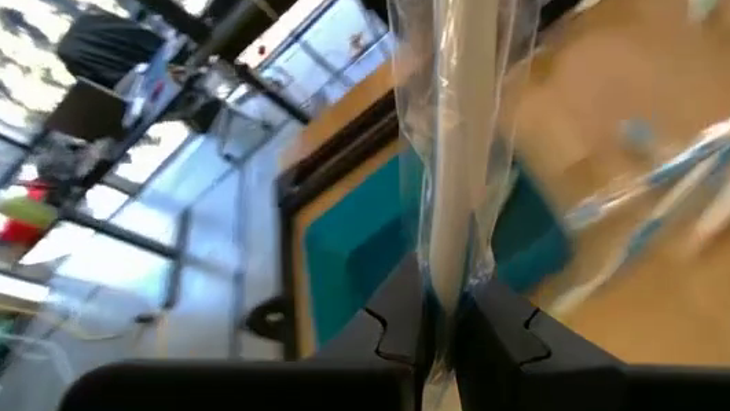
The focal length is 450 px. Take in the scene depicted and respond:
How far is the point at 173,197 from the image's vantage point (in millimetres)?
3488

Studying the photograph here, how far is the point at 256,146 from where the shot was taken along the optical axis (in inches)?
115.18

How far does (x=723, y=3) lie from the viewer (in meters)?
0.368

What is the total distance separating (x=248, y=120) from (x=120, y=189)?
1614mm

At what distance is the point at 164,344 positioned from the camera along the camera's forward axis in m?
2.525

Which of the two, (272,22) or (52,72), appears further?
(52,72)

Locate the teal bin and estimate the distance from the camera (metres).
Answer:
(359, 241), 0.547 metres

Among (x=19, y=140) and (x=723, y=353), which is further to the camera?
(x=19, y=140)

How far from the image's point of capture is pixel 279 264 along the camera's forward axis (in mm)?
610

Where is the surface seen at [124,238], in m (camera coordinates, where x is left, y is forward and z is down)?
(1.433, 2.738, 0.196)

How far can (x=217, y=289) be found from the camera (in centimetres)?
243.4

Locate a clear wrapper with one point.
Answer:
[455, 107]

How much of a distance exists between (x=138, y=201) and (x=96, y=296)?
0.869m

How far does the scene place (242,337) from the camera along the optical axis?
2.082 metres

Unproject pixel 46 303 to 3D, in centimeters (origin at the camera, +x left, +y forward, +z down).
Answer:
(291.7, 424.1, 89.3)

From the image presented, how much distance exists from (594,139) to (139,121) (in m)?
1.874

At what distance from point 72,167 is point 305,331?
212.2 cm

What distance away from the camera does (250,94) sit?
10.671 feet

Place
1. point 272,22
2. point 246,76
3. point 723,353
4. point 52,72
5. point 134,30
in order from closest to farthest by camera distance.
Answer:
point 723,353 < point 272,22 < point 246,76 < point 134,30 < point 52,72
